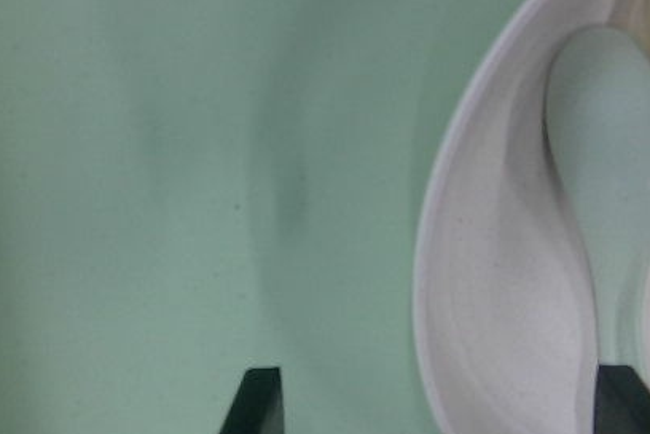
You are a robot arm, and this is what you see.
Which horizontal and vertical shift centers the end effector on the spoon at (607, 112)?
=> right by 44mm; up by 60mm
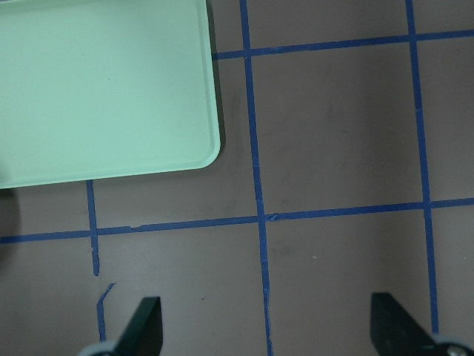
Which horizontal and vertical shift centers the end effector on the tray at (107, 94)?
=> left by 202mm; up by 143mm
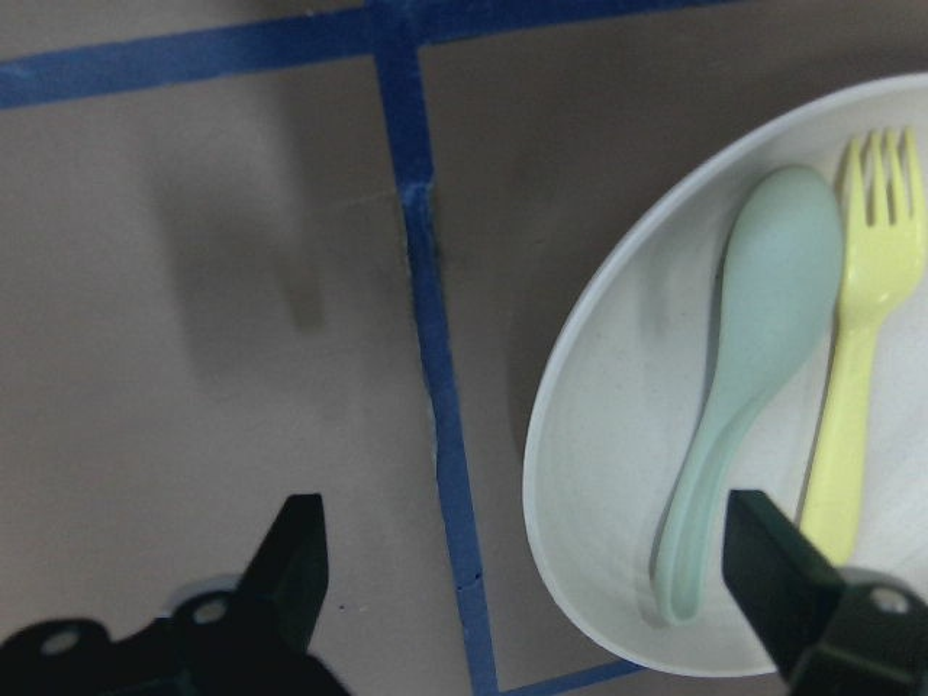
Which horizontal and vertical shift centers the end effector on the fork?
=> right by 100mm; up by 58mm
